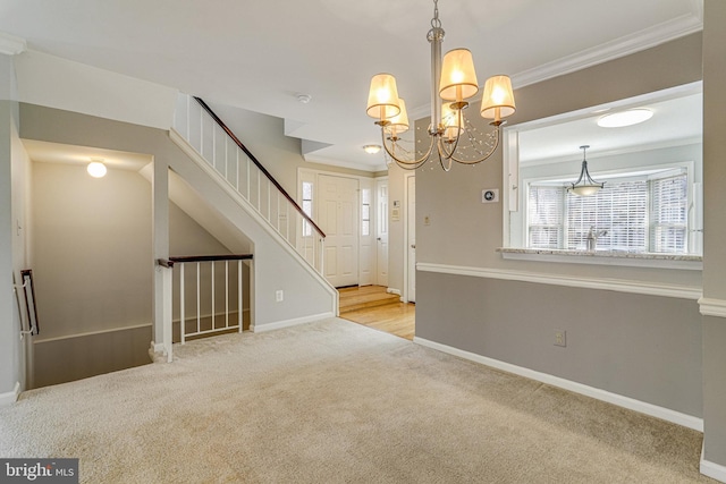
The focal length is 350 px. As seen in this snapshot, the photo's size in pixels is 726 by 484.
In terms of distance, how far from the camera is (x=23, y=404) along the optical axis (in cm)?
229

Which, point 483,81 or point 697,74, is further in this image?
point 483,81

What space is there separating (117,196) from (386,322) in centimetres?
364

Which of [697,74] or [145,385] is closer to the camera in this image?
[697,74]

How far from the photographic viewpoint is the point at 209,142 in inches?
188

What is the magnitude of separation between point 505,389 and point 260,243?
2.89m

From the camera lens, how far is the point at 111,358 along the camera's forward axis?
4.18m

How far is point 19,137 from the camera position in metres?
2.69

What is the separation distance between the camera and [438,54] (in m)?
1.77

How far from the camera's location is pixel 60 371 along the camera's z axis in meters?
3.90

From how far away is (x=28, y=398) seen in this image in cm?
237

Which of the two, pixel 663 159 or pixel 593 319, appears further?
pixel 663 159

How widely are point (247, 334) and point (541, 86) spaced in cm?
369

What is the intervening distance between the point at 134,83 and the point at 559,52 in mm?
3280

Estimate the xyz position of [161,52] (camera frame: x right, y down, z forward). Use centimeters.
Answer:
(-142, -133, 245)

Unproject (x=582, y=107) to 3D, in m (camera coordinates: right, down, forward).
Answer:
(1.55, -0.95, 2.45)

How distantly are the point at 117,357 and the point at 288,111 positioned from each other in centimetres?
359

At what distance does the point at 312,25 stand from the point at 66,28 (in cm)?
154

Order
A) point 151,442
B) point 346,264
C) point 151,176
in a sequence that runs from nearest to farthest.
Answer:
1. point 151,442
2. point 151,176
3. point 346,264

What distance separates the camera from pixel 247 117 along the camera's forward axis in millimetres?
5160

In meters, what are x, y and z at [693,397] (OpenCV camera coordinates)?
(1.97, 0.92, 2.07)

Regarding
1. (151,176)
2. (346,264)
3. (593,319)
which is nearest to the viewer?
(593,319)

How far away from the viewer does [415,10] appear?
1.95m
